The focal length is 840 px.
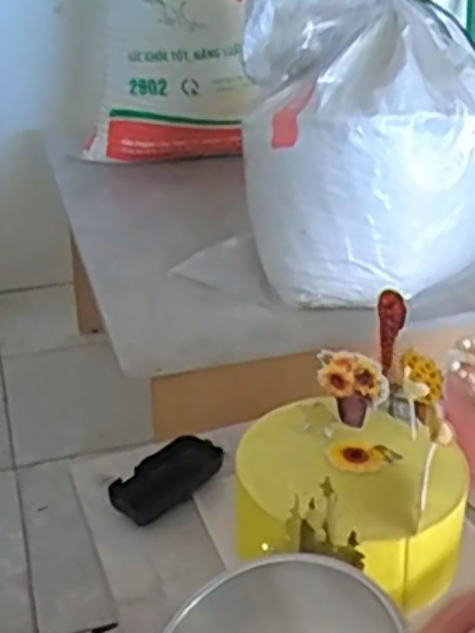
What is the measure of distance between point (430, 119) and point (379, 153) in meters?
0.075

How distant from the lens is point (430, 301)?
110.8 centimetres

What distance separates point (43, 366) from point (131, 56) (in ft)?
2.570

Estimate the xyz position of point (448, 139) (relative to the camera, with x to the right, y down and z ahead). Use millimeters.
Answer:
(257, -215, 1017)

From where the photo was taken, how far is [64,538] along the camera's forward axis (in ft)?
4.615

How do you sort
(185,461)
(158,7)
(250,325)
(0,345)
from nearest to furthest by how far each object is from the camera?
(185,461)
(250,325)
(158,7)
(0,345)

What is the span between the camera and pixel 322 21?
42.42 inches

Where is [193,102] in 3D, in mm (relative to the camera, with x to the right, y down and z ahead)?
(-81, -396, 1536)

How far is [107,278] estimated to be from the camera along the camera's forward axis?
1.154 metres

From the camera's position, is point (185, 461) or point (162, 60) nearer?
point (185, 461)

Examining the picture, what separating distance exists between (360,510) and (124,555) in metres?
0.201

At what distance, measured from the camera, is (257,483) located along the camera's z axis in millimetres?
656

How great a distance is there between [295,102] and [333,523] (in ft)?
1.923

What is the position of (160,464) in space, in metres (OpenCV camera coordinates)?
(-0.070, 0.134, 0.768)

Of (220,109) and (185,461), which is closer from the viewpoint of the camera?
(185,461)

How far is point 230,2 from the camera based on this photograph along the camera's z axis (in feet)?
4.844

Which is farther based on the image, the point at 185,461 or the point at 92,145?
the point at 92,145

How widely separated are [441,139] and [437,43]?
0.137 m

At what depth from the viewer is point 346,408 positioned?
27.79 inches

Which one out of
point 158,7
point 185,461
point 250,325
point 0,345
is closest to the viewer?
point 185,461

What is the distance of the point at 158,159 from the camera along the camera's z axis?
1603 millimetres

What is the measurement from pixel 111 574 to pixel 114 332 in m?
0.389

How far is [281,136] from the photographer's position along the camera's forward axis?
104.8 cm
